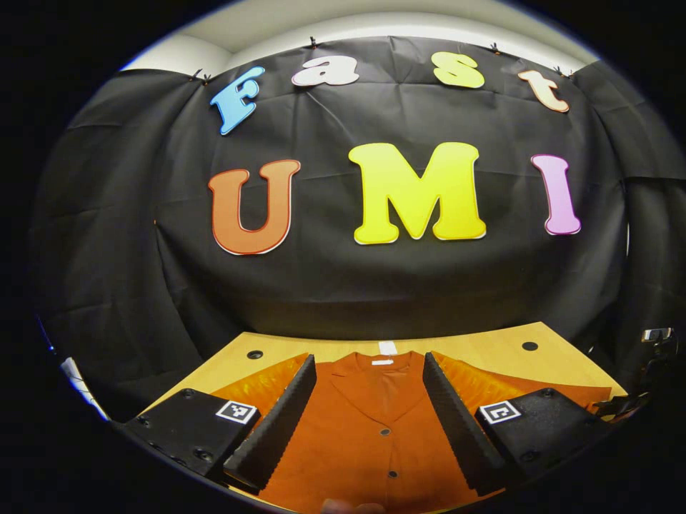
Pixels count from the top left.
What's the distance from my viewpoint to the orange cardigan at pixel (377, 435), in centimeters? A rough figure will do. 26 cm.
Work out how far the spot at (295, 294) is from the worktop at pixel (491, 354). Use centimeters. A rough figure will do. 57 cm.
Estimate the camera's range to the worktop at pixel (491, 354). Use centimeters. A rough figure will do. 45 cm.
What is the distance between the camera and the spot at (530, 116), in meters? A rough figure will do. 0.39 m.
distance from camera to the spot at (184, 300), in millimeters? 707 mm.
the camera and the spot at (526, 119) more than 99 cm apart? No.
